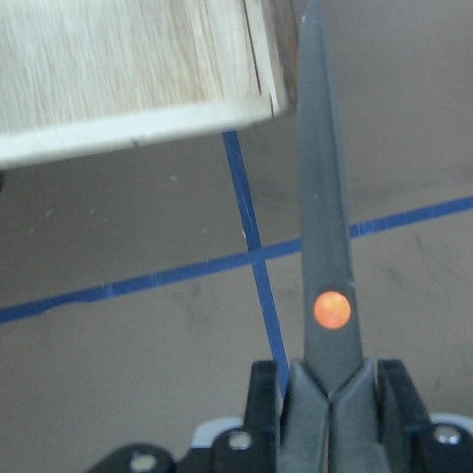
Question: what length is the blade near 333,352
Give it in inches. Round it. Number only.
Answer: 4

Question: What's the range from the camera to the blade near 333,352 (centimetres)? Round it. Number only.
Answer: 15

